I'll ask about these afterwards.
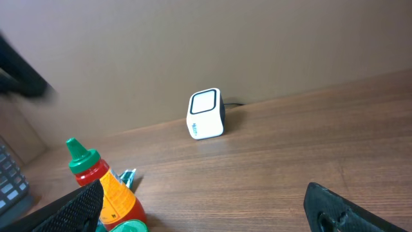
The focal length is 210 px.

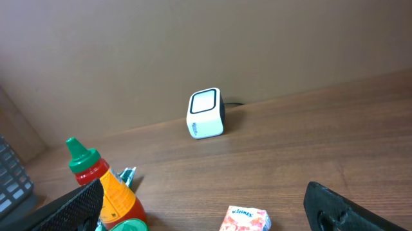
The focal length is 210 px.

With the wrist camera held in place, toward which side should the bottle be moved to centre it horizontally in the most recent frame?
right

